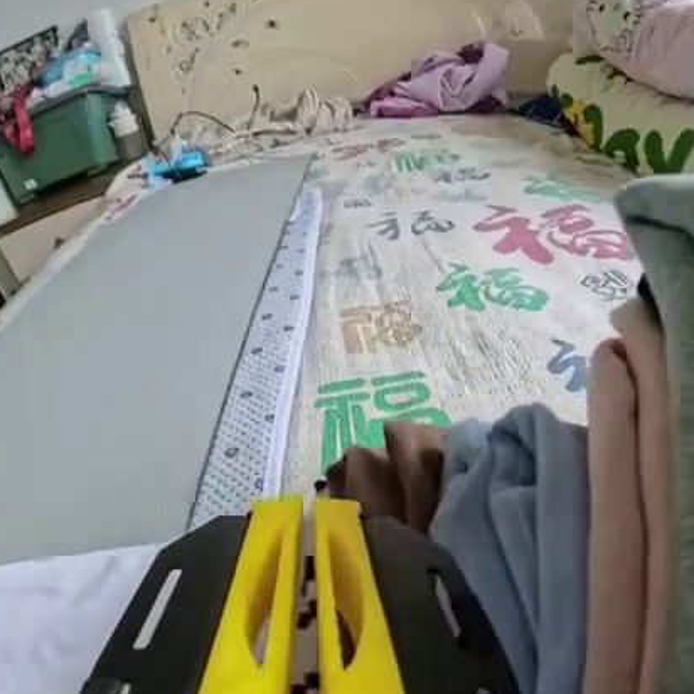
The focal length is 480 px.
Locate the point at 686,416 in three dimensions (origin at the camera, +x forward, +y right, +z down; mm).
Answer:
(102, 84, 10)

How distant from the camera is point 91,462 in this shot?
0.314m

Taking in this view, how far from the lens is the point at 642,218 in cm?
16.1

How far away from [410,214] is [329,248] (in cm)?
14.8

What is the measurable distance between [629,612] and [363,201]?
29.00 inches

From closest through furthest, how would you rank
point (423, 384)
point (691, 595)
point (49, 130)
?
1. point (691, 595)
2. point (423, 384)
3. point (49, 130)

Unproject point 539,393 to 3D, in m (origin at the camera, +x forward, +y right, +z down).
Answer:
(0.323, 0.134, 0.026)

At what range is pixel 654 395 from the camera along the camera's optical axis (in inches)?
5.16

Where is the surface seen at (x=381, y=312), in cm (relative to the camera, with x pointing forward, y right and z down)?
(44.4, 3.1, -3.2)

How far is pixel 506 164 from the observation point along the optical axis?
898 mm

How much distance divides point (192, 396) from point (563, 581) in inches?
12.12

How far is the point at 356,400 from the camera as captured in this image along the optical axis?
1.119 feet

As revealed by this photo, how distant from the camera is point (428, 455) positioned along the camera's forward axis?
0.673 ft

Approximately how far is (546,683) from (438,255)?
0.474m

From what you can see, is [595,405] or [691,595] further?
[595,405]

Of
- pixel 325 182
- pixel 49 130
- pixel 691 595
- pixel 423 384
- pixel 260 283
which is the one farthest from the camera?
pixel 49 130

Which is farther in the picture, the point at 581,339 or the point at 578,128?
the point at 578,128

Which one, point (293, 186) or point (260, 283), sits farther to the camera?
point (293, 186)

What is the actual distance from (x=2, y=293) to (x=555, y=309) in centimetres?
195.2

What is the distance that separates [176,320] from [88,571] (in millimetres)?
301

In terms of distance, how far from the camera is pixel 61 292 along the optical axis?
674mm

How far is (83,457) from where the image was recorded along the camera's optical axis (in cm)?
32.0

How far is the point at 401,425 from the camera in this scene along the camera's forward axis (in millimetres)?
223
